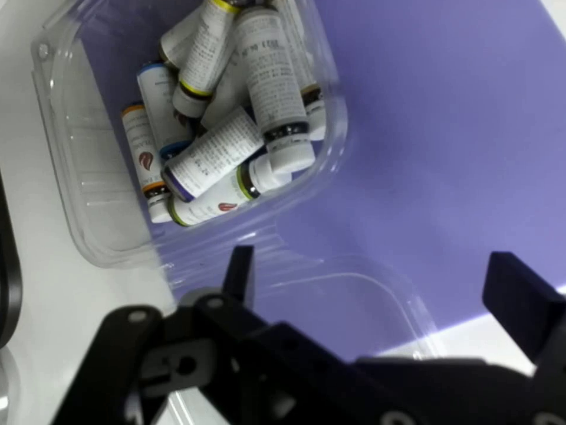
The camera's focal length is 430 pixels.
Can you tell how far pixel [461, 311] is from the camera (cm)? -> 20.6 centimetres
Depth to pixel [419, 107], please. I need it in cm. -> 21.2 centimetres
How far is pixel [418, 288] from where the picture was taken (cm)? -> 21.6 centimetres
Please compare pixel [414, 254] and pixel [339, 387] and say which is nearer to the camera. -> pixel [339, 387]
